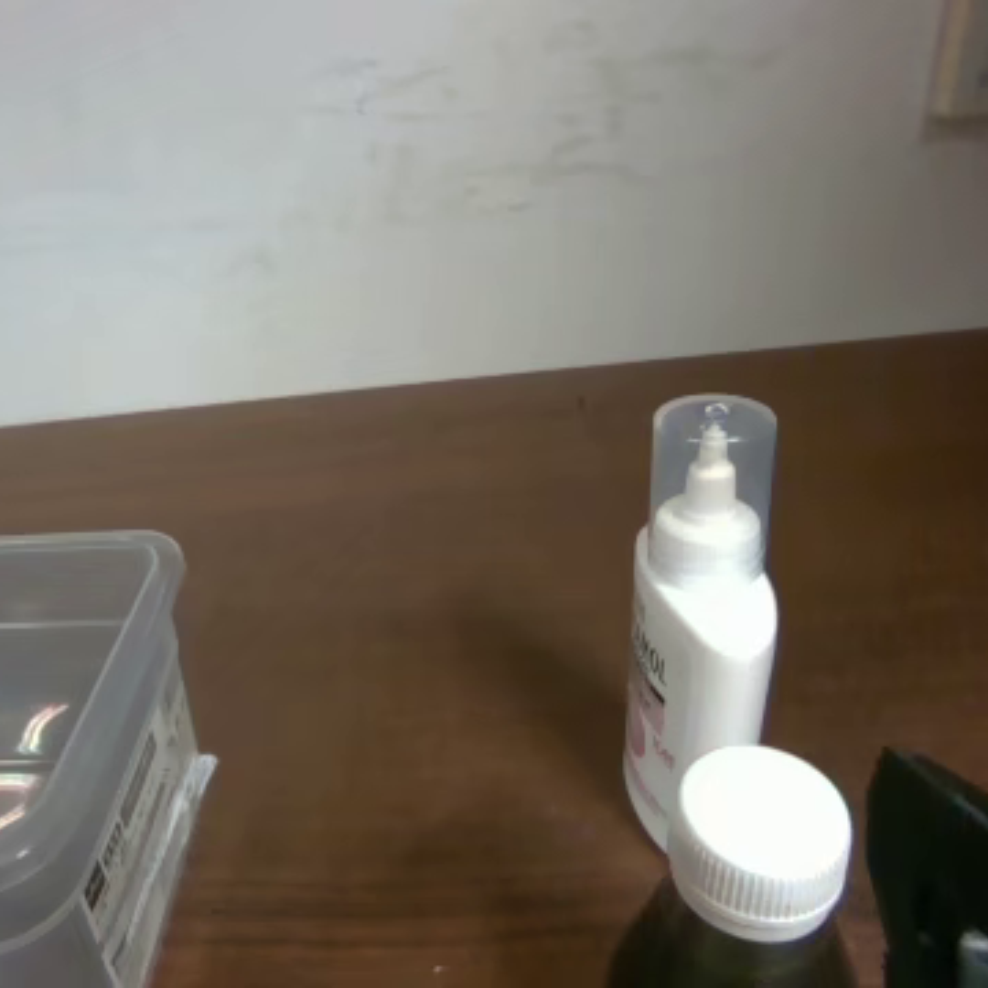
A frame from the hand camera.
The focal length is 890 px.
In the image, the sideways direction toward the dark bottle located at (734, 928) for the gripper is right.
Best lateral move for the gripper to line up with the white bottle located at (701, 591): right.
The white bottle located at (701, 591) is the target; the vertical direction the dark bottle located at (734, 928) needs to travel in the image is up.
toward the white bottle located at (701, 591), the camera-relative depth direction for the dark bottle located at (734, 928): farther
